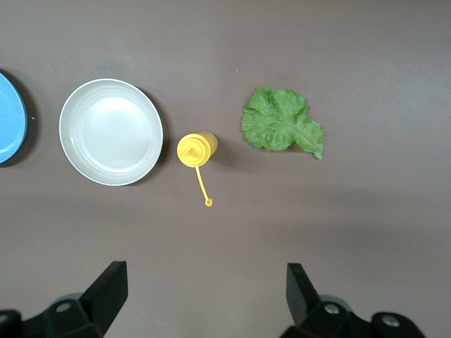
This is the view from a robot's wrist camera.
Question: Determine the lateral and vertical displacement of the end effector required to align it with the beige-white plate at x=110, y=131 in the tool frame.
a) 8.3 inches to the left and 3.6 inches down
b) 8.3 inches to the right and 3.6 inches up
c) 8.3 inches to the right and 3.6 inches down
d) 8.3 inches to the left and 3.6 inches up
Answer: d

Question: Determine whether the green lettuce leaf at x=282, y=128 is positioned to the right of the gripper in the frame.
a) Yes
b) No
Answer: a

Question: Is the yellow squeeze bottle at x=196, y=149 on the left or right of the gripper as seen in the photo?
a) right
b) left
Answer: b

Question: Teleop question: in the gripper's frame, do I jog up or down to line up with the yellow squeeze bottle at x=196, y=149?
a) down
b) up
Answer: b

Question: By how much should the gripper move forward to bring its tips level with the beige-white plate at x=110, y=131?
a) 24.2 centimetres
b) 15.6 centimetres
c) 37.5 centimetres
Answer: c

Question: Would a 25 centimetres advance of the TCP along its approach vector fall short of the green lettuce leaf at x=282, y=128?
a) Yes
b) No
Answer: a

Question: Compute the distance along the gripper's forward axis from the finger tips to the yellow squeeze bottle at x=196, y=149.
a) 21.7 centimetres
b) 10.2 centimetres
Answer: a

